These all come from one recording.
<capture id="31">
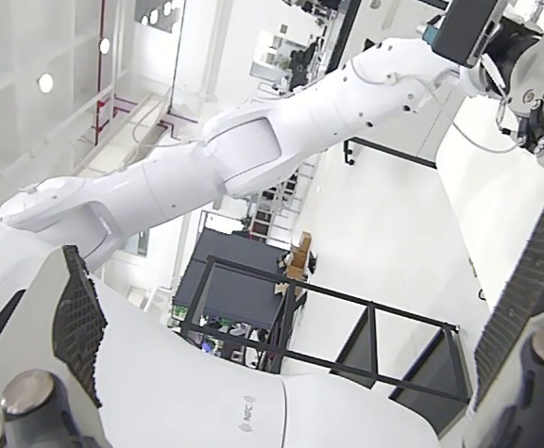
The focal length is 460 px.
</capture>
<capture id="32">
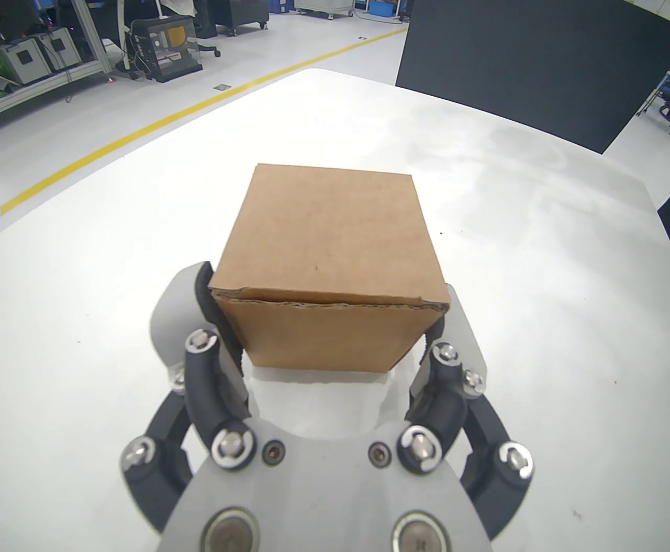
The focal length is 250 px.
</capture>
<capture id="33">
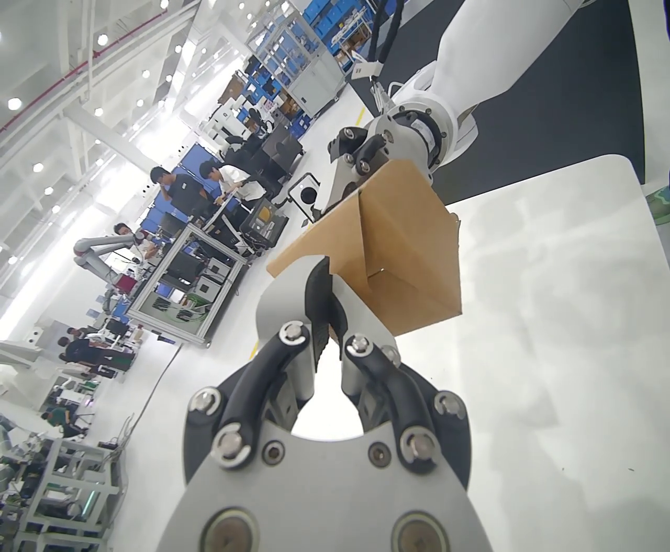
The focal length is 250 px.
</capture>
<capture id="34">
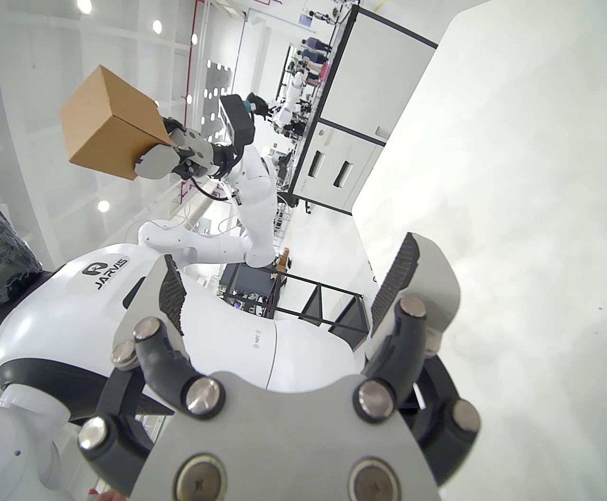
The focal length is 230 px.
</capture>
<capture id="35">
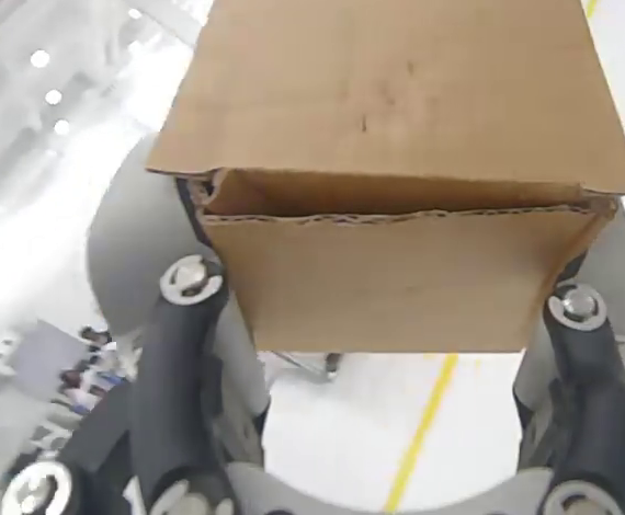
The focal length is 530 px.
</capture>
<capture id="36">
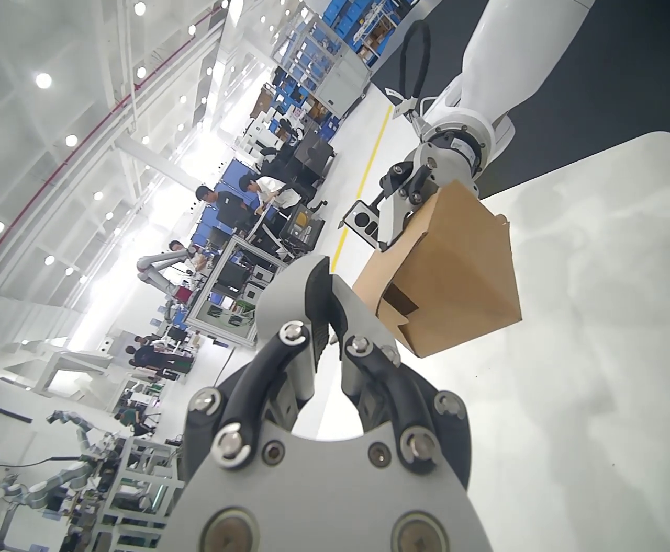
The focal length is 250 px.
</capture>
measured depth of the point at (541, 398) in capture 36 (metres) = 0.277
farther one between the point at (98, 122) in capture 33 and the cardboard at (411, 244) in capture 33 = point at (98, 122) in capture 33
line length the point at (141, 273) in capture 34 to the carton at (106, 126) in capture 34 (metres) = 0.258
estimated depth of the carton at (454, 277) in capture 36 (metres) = 0.149
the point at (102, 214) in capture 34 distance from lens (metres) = 4.227
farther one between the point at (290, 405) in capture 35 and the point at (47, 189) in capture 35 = point at (47, 189) in capture 35
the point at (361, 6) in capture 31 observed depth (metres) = 0.925
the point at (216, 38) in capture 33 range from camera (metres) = 5.418
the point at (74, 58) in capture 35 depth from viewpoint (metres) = 6.564
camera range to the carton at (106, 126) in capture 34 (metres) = 0.220
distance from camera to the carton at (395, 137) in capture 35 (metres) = 0.090
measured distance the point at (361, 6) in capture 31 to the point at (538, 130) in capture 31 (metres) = 0.694
